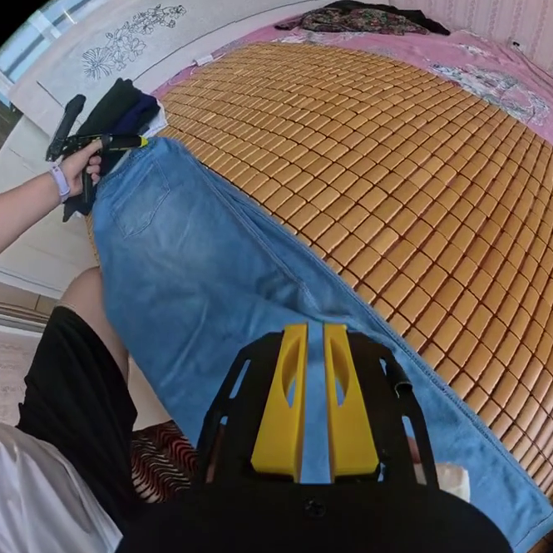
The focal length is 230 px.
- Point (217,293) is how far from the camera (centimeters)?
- It's roughly 28.9 centimeters from the lens.
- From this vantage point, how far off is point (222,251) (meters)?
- Around 0.304 meters.
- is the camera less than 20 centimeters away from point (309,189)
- Nope.
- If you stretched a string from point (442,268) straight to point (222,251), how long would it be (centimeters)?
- roughly 28.0 centimeters
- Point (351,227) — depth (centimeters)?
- 28.9 centimeters.
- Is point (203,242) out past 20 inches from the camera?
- Nope.
